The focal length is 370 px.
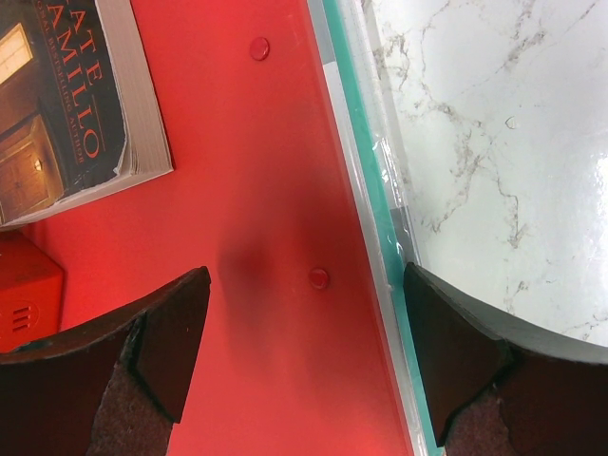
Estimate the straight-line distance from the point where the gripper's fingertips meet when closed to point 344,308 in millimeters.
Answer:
21

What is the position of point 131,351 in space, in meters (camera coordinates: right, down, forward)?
(-0.041, 0.028, 0.085)

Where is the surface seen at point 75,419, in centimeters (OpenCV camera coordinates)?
(-4.2, 3.4, 6.6)

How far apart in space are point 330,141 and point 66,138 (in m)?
0.122

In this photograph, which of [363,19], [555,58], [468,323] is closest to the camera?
[468,323]

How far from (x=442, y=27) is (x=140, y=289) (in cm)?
18.6

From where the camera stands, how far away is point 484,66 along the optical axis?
146 millimetres

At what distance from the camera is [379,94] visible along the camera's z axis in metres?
0.161

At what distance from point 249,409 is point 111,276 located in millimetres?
101

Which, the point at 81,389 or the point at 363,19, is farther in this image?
the point at 363,19

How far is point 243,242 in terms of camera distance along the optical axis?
6.39 inches

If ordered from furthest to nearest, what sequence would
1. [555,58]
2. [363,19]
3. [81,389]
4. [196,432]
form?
[196,432] → [363,19] → [555,58] → [81,389]

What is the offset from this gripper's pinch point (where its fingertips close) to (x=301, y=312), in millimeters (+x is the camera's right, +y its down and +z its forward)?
(-2, 16, 8)

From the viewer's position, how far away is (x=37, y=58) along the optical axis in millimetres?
170

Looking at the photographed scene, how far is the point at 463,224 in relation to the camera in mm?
158

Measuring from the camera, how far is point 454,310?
98 mm

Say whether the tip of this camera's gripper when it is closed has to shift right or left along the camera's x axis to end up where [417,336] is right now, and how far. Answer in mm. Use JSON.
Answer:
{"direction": "right", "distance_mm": 40}

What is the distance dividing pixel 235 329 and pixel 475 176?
125mm

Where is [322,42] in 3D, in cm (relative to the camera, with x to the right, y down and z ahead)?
(0.5, -7.0, 13.8)

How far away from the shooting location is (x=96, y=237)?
0.200 meters

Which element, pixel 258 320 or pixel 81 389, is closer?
pixel 81 389

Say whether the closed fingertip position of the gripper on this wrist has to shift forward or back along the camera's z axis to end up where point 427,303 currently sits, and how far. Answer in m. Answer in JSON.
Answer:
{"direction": "back", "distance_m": 0.029}

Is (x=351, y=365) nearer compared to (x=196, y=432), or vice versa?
(x=351, y=365)

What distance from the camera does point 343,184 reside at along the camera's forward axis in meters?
0.143

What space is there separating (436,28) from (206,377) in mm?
188

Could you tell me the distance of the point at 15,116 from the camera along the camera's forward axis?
186 mm

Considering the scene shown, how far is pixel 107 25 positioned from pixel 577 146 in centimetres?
19.1
